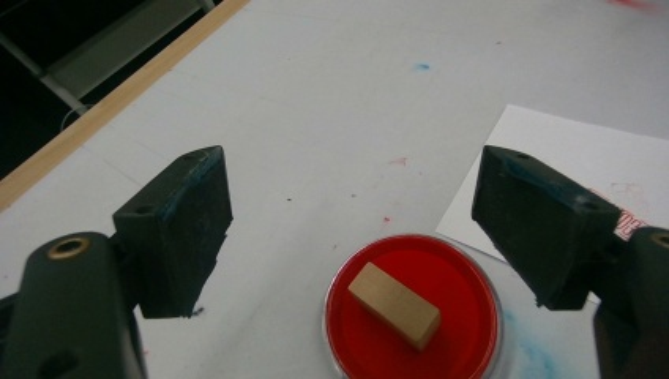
the depth at the small wooden stamp block seen at 395,305? [millimetres] Reply in plain English.
The photo places the small wooden stamp block seen at 395,305 at a depth of 134 mm.
Estimate the camera's range to the spot at 493,75. [millimetres] Reply in plain English.
In this image, the depth of the spot at 493,75 is roughly 244 mm.
What is the true 3D distance from the small wooden stamp block seen at 395,305 to the spot at 491,245? [millimetres] Reply in plain English.
The straight-line distance between the small wooden stamp block seen at 395,305 and the spot at 491,245 is 72 mm.
What's the camera depth reading for the spot at 254,179? [millimetres] Reply in plain English.
Seen from the camera, the spot at 254,179 lies at a depth of 246 mm.
How far does the spot at 491,245 lie from the point of view of this shot? [millimetres] Reply in plain English.
The spot at 491,245 appears at a camera distance of 175 mm.
Find the depth of the spot at 49,97. [millimetres] Reply in plain English.
Seen from the camera, the spot at 49,97 lies at a depth of 1291 mm.
Would you say the spot at 557,356 or the spot at 70,158 is farther from the camera? Reply in plain English.
Between the spot at 557,356 and the spot at 70,158, the object deeper in the scene is the spot at 70,158.
Tell me the distance between the spot at 254,179 and the spot at 557,356. [millimetres] Reply in plain English.
The distance from the spot at 254,179 to the spot at 557,356 is 199 mm.
